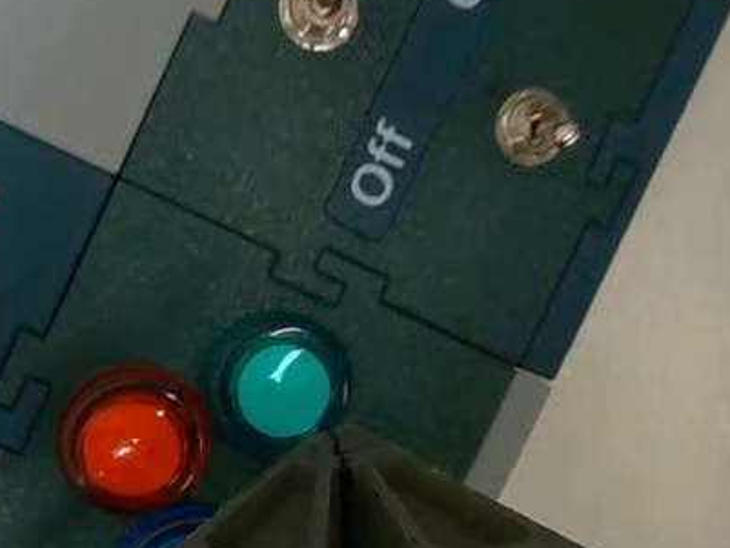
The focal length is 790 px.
> how far between the green button at column 279, row 386 and pixel column 150, row 97
[cm] Leave out the unit.
6.7
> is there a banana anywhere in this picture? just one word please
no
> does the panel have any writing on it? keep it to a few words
yes, some white lettering
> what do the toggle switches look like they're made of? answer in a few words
shiny silvery metal
